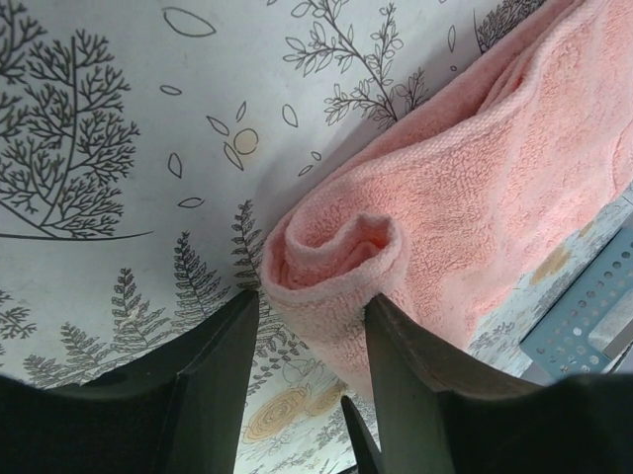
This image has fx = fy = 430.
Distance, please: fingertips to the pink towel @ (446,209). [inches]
Close to 2.5 inches.
